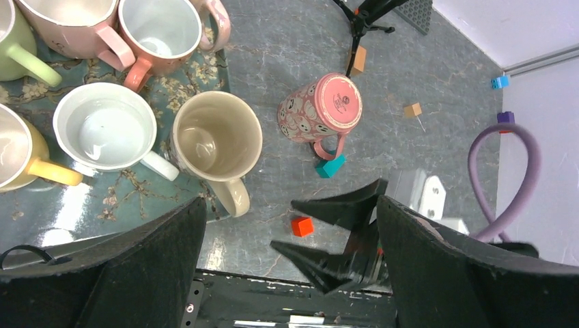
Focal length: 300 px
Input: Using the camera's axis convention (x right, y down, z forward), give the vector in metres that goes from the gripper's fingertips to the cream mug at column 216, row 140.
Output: [-0.107, -0.053, 0.262]
